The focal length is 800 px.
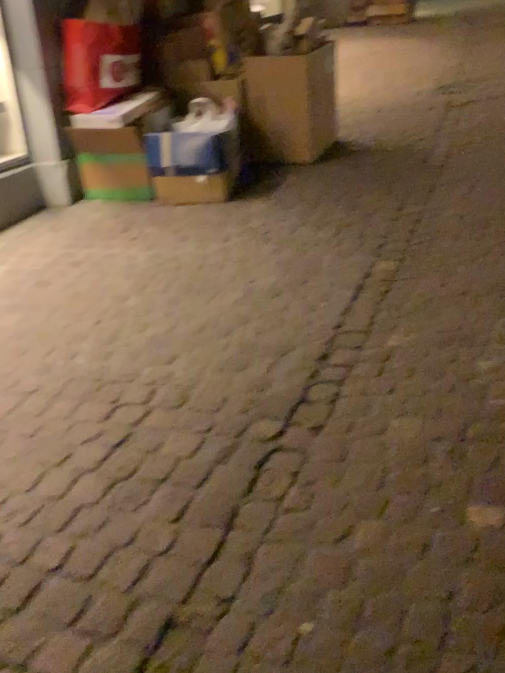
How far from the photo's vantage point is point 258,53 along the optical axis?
4633 millimetres

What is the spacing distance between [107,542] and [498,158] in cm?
315

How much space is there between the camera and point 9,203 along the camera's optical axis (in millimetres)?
4306

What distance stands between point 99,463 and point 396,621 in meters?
0.97

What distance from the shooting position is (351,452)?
2160 mm

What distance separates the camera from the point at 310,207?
158 inches

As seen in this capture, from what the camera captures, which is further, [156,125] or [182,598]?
[156,125]

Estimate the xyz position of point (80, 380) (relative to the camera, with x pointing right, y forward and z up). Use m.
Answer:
(-0.57, 2.67, -0.14)

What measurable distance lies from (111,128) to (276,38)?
1.23 meters

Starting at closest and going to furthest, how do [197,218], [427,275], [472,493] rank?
1. [472,493]
2. [427,275]
3. [197,218]

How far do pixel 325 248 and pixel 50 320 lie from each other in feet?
3.96

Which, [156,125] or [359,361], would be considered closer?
[359,361]

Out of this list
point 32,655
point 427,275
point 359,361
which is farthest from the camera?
point 427,275

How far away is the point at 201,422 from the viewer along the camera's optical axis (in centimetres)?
239

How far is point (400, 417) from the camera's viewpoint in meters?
2.25

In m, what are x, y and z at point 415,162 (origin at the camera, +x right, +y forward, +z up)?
(0.92, 4.49, 0.98)

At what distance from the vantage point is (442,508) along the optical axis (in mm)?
1891

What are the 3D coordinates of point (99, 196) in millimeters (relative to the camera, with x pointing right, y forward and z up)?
(-841, 4376, 771)

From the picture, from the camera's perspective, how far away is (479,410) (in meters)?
2.21

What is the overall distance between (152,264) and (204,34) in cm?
180

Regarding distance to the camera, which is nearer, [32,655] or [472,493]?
[32,655]

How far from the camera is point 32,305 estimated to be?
10.6ft

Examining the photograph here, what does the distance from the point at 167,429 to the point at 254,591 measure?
2.31ft
